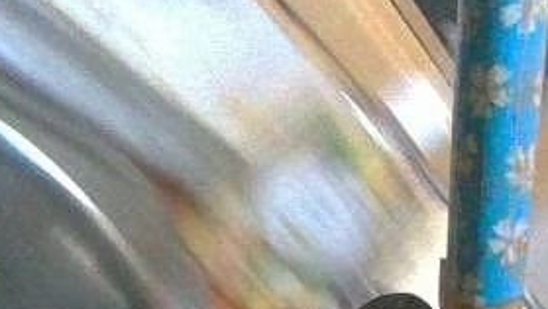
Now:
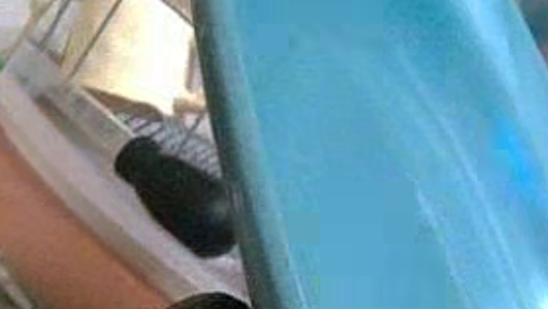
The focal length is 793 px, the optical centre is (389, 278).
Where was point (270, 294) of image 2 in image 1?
moved
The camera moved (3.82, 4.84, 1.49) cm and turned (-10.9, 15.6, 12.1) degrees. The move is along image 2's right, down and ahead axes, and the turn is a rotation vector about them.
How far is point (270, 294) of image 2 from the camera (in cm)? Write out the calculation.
Same point in image 1: it moved, so can't triangulate
Depth by eye ≈ 7.4 cm
